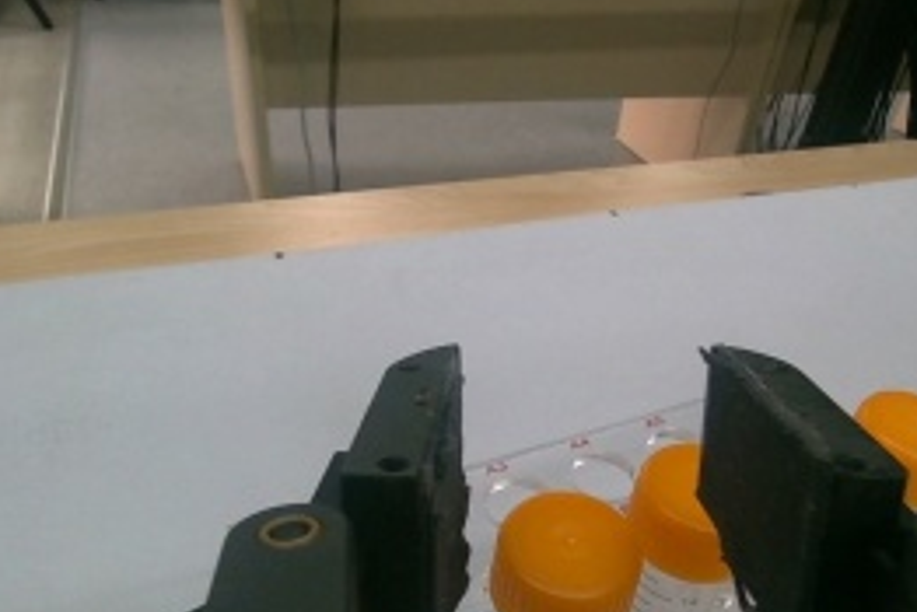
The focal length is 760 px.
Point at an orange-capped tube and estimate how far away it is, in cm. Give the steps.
Pixel: (565, 568)
Edges: (491, 570), (642, 570)
Size in the image = 642 - 491 = 151 px
Physical size: about 2.1 cm
Distance from the camera = focal length * physical size / size in the image = 760 * 2.1 / 151 = 10.6 cm
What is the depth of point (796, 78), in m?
1.752
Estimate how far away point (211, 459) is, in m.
0.276
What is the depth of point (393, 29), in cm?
143.6
